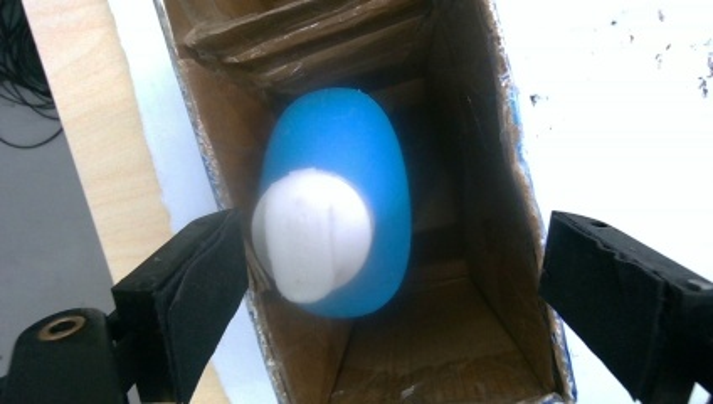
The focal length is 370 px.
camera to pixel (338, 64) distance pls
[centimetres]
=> approx. 20 cm
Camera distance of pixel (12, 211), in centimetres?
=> approx. 106 cm
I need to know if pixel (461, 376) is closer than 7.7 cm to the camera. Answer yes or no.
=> no
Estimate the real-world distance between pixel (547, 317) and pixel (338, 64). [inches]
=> approx. 6 in
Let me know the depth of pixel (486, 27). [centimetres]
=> approx. 11 cm
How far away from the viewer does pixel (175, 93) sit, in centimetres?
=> approx. 30 cm
